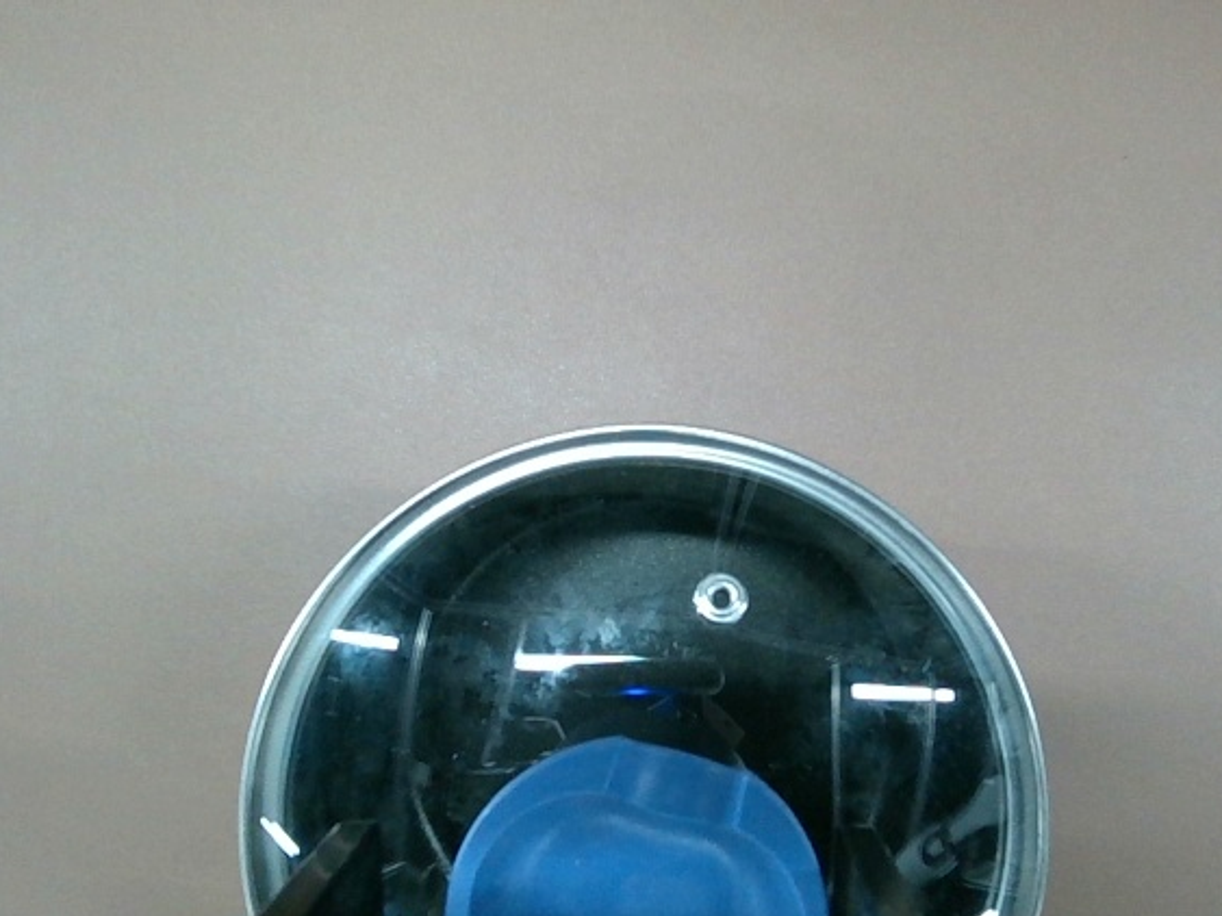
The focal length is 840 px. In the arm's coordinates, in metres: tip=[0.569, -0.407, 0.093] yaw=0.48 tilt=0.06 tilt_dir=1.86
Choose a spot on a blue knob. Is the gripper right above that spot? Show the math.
Blue knob: at (632, 888)
Where the gripper would land: (609, 848)
Gap right in the picture ≈ 0.005 m
Gap up in the picture ≈ 0.004 m
Picture right, in the arm's axes = (cos(yaw), sin(yaw)) = (cos(0.48), sin(0.48)) = (0.887, 0.462)
Picture up, in the arm's axes = (-sin(yaw), cos(yaw)) = (-0.462, 0.887)
Move = gap right * picture right + gap up * picture up = 0.005 * (0.887, 0.462) + 0.004 * (-0.462, 0.887) = (0.003, 0.006) m
Target = tip + move = (0.569, -0.407) + (0.003, 0.006) = (0.572, -0.401) m
Distance to move = sqrt(0.003^2 + 0.006^2) = 0.007 m
Lined up (within 0.02 m)? 0.007 < 0.02, so yes
